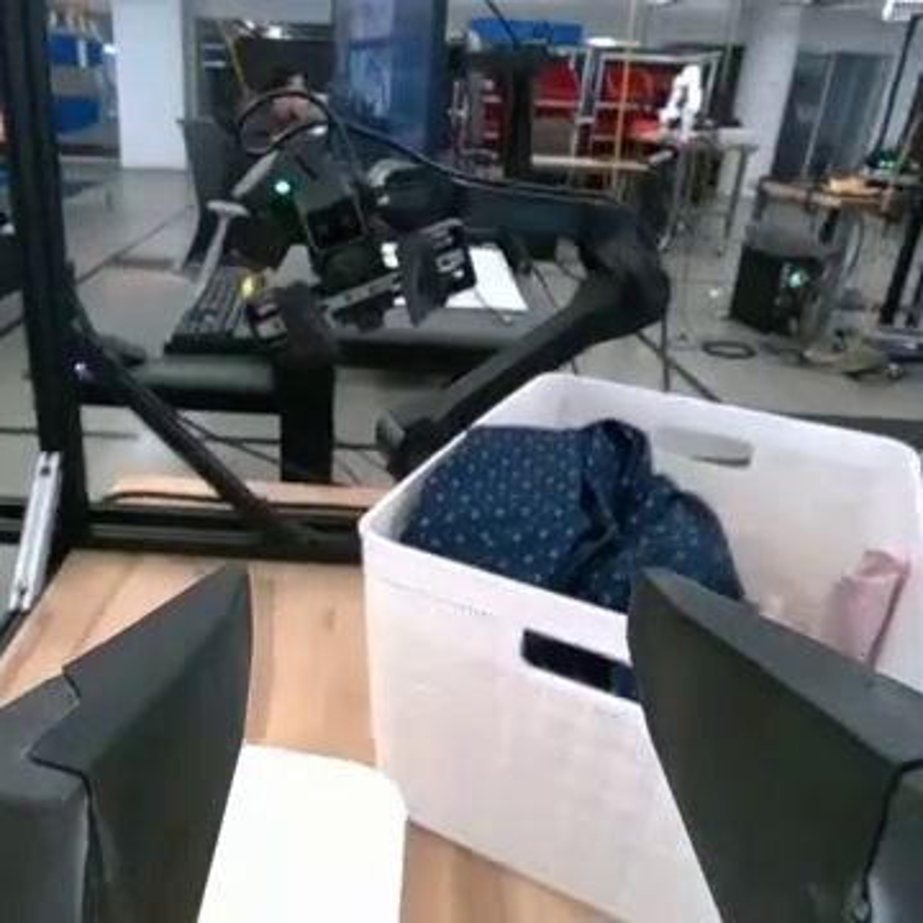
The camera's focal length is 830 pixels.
[request] How far forward, along the gripper's axis, is the navy dotted garment seen at (549, 511) from the tips of the jaws? A rough figure will do. Answer in a sentence.
[reply] Looking down the gripper's axis, the fingertips are behind the navy dotted garment seen at (549, 511) by 360 mm.
[request] The navy dotted garment seen at (549, 511), left or right of the fingertips, and how much? A rough figure will do. Answer in a sentence.
[reply] The lateral shift required before the jaws line up with the navy dotted garment seen at (549, 511) is 104 mm right.
